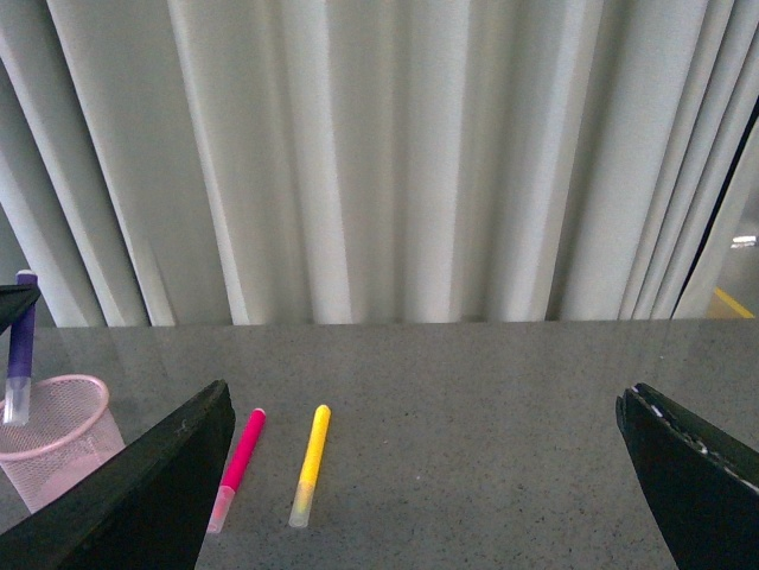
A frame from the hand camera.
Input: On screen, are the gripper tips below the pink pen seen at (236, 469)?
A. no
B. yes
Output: A
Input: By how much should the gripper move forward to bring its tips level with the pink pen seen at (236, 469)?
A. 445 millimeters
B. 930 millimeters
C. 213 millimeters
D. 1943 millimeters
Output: C
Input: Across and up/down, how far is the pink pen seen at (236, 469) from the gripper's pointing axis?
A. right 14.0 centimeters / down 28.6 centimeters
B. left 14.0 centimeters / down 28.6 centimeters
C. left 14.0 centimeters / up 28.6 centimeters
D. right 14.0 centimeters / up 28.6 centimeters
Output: B
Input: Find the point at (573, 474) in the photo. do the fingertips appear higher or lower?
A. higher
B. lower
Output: A
